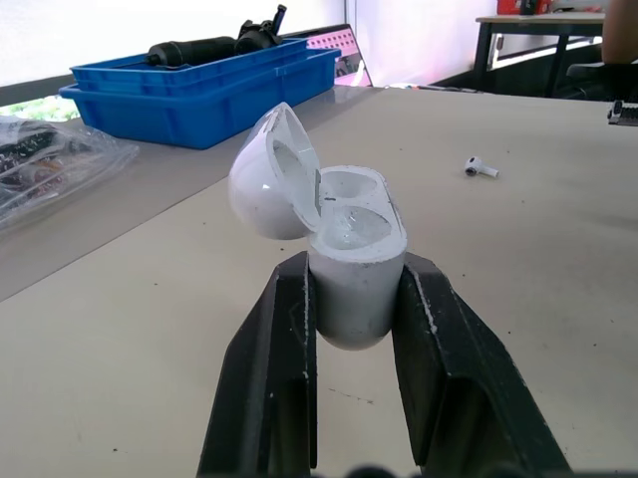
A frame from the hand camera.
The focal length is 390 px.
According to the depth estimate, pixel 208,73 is 0.432 m from the camera.
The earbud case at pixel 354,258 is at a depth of 0.072 m.
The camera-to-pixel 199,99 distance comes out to 0.404 m.
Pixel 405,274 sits 0.081 m from the camera.
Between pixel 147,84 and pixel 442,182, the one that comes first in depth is pixel 442,182.
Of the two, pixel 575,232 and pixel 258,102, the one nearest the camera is pixel 575,232.
